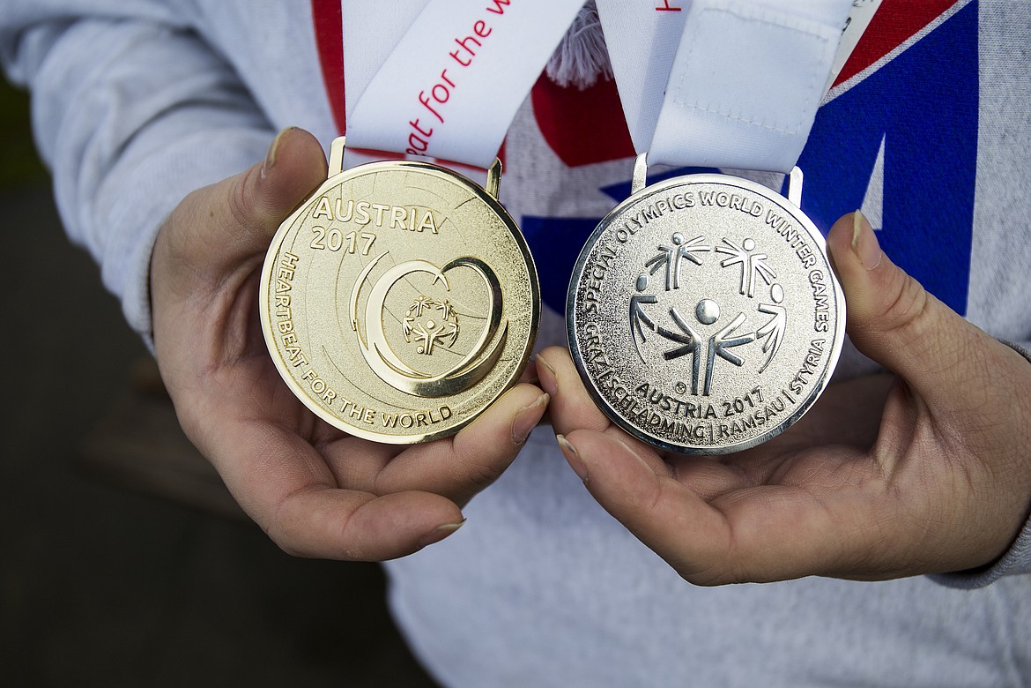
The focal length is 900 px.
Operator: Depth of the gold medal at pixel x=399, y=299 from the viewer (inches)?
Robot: The gold medal at pixel x=399, y=299 sits about 9.0 inches away.
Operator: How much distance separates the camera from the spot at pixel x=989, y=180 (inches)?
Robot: The spot at pixel x=989, y=180 sits about 8.5 inches away.
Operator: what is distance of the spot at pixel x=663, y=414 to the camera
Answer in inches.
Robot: 8.7 inches, roughly.
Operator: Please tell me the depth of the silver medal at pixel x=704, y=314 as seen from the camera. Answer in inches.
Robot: Somewhere near 8.7 inches.
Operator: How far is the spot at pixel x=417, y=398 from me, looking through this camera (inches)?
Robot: The spot at pixel x=417, y=398 sits about 9.1 inches away.
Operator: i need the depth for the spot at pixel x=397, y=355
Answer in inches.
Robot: Somewhere near 9.1 inches.
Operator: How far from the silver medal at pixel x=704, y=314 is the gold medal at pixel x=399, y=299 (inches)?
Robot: My estimate is 3.0 inches.
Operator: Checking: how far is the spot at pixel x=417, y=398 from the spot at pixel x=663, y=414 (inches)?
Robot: Straight line: 2.5 inches.
